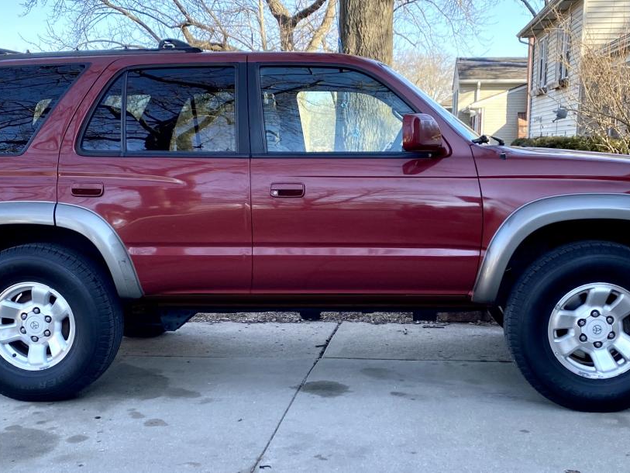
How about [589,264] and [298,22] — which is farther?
[298,22]

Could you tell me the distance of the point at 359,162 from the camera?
12.6ft

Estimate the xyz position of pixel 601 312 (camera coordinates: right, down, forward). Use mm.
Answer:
(1527, 402, 3747)

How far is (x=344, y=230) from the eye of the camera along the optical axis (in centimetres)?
379

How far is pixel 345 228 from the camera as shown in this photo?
3.78m

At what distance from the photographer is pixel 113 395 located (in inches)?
164

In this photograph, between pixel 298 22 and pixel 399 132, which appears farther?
pixel 298 22

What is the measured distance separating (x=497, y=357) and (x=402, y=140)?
6.21 feet

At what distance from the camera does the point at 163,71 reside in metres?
4.06

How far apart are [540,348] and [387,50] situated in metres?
4.96

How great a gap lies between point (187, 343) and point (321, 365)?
47.3 inches

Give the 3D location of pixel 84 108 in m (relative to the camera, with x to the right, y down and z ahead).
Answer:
(-1.31, -0.73, 3.98)

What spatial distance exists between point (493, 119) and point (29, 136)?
29.2 m

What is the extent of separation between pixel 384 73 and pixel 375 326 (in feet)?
7.97

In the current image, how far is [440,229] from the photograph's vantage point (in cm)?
376

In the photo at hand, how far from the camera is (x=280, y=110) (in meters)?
3.99

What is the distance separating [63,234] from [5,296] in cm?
47

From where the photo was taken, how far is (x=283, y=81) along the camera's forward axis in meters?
4.01

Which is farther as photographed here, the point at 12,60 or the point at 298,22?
the point at 298,22

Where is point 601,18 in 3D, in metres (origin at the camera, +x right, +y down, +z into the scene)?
(6.80, -5.17, 16.67)

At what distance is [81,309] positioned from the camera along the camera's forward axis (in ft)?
12.7
